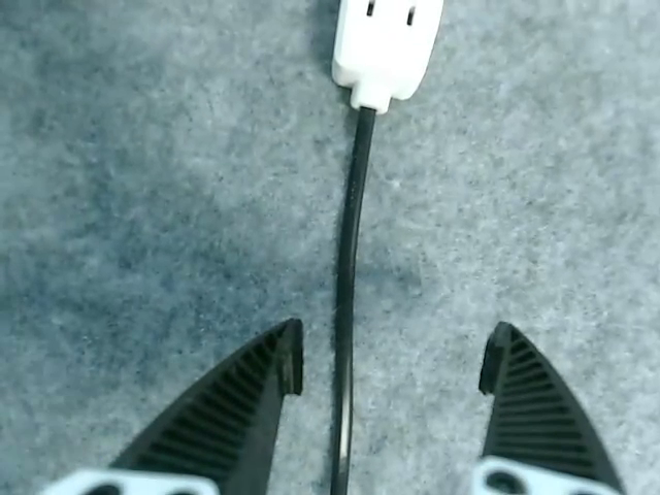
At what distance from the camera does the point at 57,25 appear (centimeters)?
Roughly 14.7 centimeters
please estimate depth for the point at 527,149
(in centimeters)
Roughly 15.3 centimeters
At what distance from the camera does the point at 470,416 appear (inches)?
Roughly 5.7 inches
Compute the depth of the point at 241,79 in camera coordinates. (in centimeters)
Roughly 14.9 centimeters
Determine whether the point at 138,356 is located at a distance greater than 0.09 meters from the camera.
Yes
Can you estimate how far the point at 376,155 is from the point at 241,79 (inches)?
Roughly 1.9 inches
